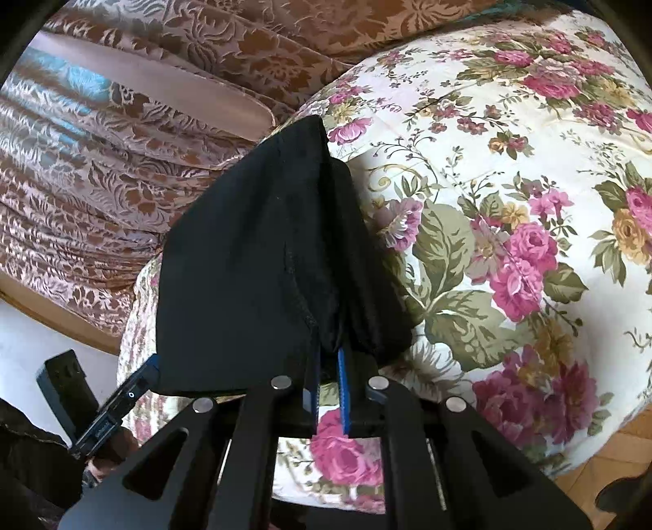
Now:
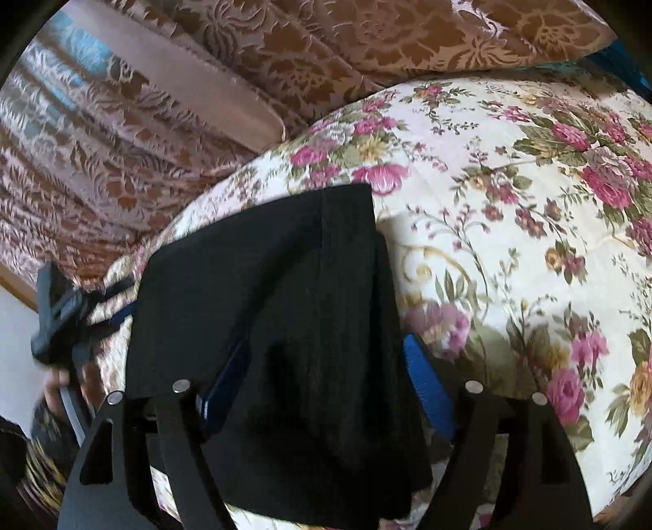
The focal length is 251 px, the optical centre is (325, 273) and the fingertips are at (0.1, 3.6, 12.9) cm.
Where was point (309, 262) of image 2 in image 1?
[276, 188]
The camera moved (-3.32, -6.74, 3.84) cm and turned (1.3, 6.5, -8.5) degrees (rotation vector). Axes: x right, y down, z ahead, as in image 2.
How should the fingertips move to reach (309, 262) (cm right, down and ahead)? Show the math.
Match in image 1: (276, 188)
Lens distortion: too large to triangulate
Estimated depth ≈ 15.6 cm
Right of the camera = (x − centre x) × depth / focal length = (309 − 325) × 15.6 / 251 = -1.0 cm
Down from the camera = (y − centre y) × depth / focal length = (262 − 273) × 15.6 / 251 = -0.7 cm
Offset = (right, down, depth) − fingertips = (-1.0, -0.7, 15.6) − (0.1, 3.6, 12.9) = (-1.1, -4.3, 2.7) cm
Between the fingers? no
